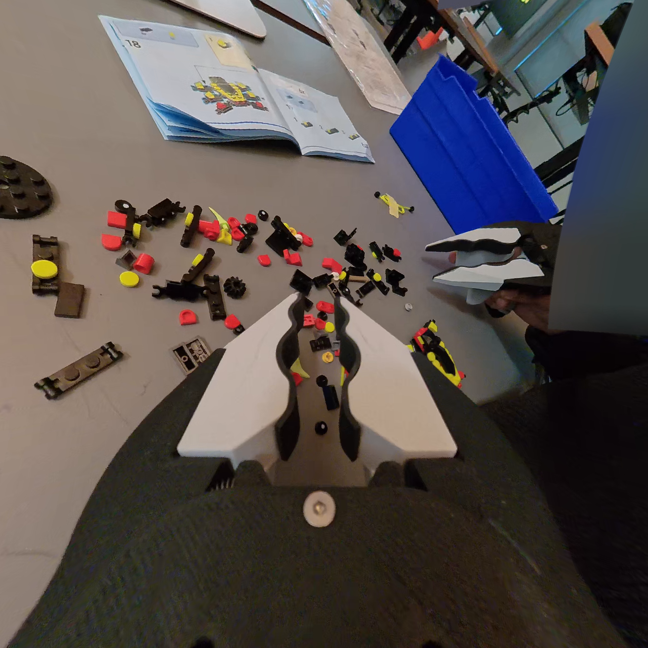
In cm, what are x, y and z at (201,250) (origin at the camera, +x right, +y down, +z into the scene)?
(-7.7, -4.6, 17.1)

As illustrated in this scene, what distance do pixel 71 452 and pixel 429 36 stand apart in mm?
6052

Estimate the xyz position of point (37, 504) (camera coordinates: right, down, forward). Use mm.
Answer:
(-103, 65, 97)

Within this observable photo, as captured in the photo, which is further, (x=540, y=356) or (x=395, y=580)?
(x=540, y=356)

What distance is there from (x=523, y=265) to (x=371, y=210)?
0.556 ft

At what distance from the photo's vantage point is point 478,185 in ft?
1.267

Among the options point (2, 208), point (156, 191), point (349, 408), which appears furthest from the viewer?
point (156, 191)

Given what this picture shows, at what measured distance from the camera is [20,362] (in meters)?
0.108

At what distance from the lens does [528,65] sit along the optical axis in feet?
16.129

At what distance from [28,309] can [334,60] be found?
512 millimetres

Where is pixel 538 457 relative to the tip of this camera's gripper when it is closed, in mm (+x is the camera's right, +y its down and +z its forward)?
(175, 123, 69)

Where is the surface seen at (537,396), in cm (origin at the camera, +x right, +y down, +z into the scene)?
(21.1, 7.1, 26.9)

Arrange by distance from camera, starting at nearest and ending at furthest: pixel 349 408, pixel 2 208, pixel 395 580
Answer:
1. pixel 395 580
2. pixel 349 408
3. pixel 2 208

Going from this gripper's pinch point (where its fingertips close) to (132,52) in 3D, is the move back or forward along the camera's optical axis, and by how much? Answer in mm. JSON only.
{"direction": "forward", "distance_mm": 33}

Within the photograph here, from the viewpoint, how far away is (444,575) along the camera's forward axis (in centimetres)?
4.3

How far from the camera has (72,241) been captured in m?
0.133

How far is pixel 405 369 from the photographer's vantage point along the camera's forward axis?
0.088 m

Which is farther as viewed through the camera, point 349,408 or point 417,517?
point 349,408

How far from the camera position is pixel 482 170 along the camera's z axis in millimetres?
375

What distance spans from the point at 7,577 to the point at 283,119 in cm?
31.9

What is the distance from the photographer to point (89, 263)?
13.4 cm

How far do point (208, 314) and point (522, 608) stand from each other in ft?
0.526

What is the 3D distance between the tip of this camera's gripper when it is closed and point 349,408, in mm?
87

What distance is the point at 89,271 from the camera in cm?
13.2

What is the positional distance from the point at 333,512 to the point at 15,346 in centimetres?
14.0

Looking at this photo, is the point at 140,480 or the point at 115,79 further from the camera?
the point at 115,79

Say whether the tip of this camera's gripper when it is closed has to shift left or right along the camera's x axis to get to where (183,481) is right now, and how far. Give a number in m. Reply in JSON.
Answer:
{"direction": "left", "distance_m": 0.030}
